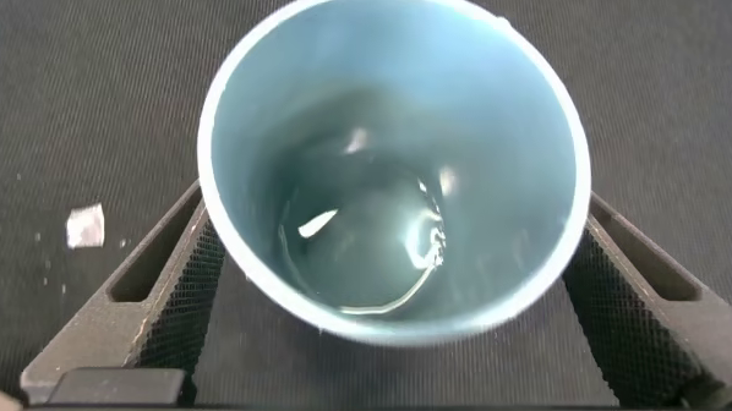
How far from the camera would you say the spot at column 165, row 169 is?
16.9 centimetres.
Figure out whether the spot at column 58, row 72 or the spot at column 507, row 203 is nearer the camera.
The spot at column 507, row 203.
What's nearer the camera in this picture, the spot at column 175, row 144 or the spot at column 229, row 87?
The spot at column 229, row 87.
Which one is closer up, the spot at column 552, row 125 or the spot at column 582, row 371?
The spot at column 552, row 125.
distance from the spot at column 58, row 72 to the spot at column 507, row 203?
20.7 centimetres.
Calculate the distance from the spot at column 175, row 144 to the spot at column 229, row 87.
11.8 centimetres.
